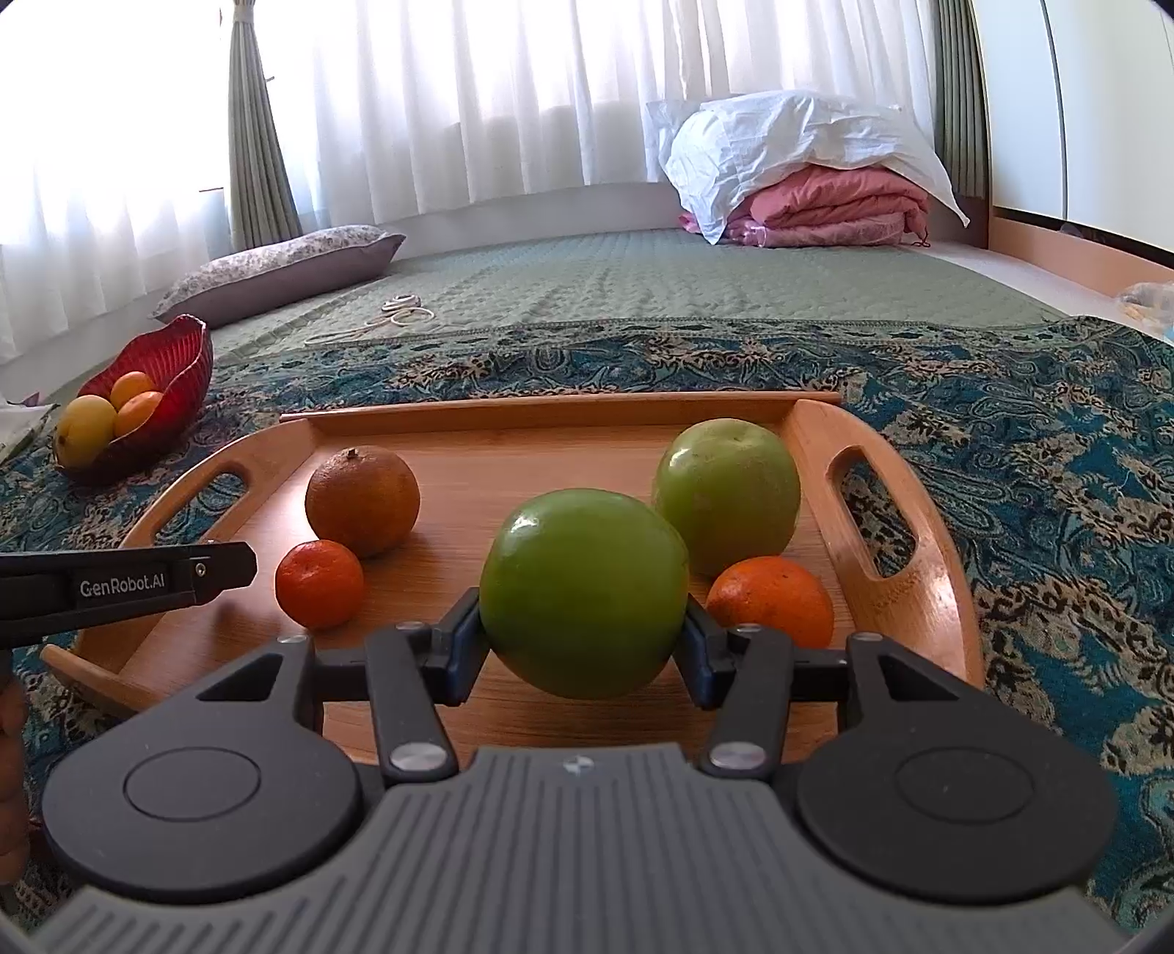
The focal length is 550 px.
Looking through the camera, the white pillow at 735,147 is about 1087 millimeters away.
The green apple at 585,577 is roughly 45 millimeters across.
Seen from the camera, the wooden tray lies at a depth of 306 millimeters.
